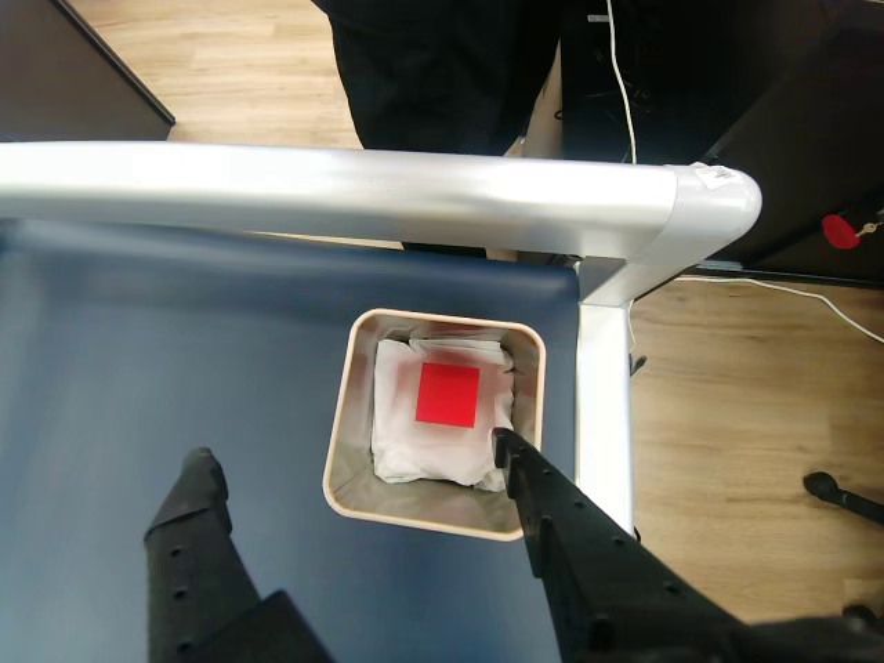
**Question:** Would a 56 millimeters slot accommodate the small bright red cube at pixel x=449, y=387 widthwise? Reply YES or NO.
**Answer:** YES

